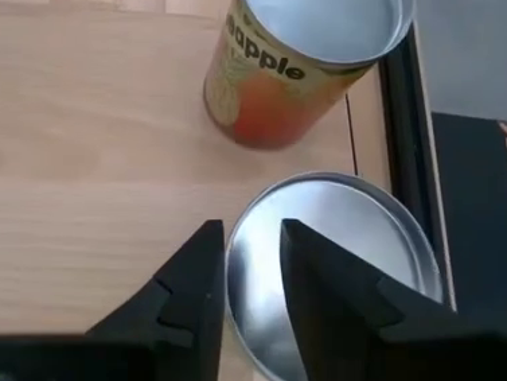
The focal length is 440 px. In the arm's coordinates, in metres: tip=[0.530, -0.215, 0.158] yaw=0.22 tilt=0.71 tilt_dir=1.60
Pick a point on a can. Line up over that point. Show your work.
Can: pixel (319, 15)
Spot straight below the gripper: (233, 260)
Offset right in the image: about 0.032 m
Offset up in the image: about 0.090 m
Image right, in the arm's axes = (cos(yaw), sin(yaw)) = (cos(0.22), sin(0.22)) = (0.976, 0.218)
Image up, in the arm's axes = (-sin(yaw), cos(yaw)) = (-0.218, 0.976)
Move = offset right * image right + offset up * image up = 0.032 * (0.976, 0.218) + 0.090 * (-0.218, 0.976) = (0.012, 0.095) m
Target = tip + move = (0.530, -0.215) + (0.012, 0.095) = (0.542, -0.120) m
Distance to move = sqrt(0.012^2 + 0.095^2) = 0.096 m
Lined up before the move (within 0.02 m)? 0.096 >= 0.02, so no
